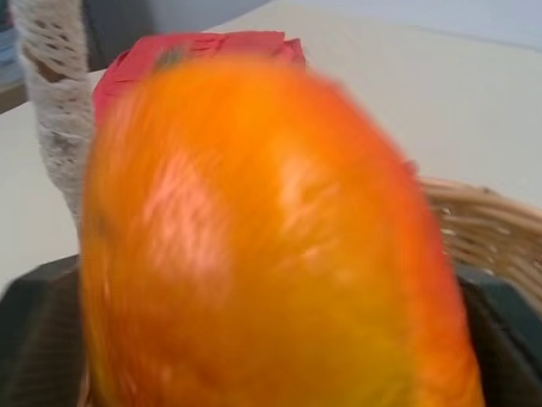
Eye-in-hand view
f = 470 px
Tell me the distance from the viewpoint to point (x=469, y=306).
76 mm.

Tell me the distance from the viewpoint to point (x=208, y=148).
61 mm.

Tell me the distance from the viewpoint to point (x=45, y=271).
74 mm.

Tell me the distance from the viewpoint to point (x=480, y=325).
73 mm.

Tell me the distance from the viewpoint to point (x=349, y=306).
59 mm.

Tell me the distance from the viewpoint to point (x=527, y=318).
71 mm.

